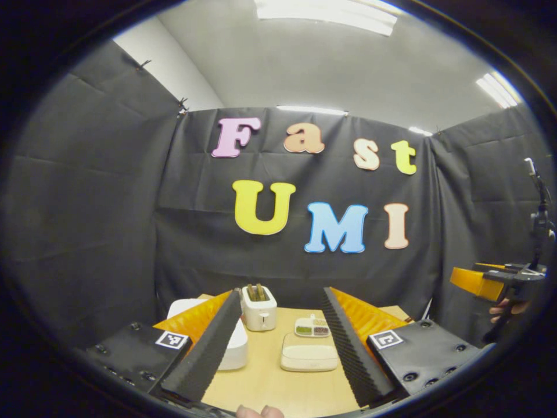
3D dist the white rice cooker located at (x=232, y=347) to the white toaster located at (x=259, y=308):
316 millimeters.
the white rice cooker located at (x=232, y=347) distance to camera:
357 millimeters.
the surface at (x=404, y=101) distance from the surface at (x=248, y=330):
3327 millimeters.
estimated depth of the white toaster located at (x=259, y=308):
667 millimeters.
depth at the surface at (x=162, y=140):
1030 millimeters.
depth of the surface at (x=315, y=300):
986 millimeters.
